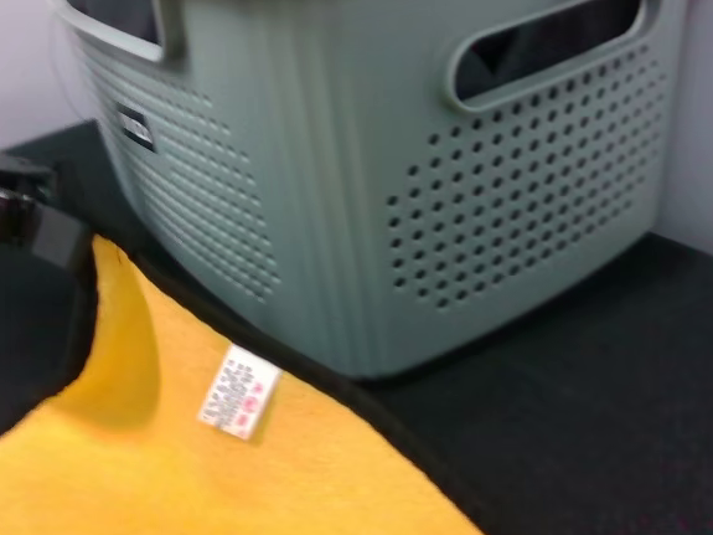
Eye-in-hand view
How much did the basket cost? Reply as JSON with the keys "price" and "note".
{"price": null, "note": "The photo doesn't show what the basket cost, so I can't tell."}
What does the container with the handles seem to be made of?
It seems to be made of moulded plastic.
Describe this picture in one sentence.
A grey-green basket with rows of small holes and cut-out handles stands on a black surface, with a yellow fabric item that has a black edge and a white printed tag in front of it.
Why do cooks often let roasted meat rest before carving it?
Resting helps the meat hold on to its juices when it is cut.
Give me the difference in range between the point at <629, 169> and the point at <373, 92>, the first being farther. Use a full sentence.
From the viewpoint, the point at <629, 169> is farther than the point at <373, 92> by approximately 0.119m.
